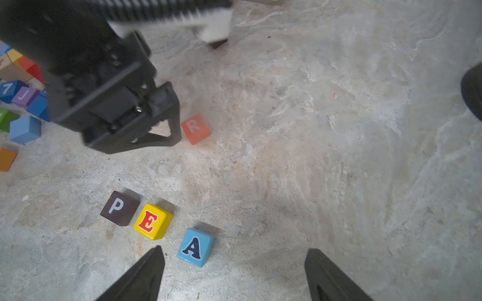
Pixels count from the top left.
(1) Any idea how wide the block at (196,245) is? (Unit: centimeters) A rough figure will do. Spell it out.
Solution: three centimetres
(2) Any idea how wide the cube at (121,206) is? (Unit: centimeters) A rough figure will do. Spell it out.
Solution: three centimetres
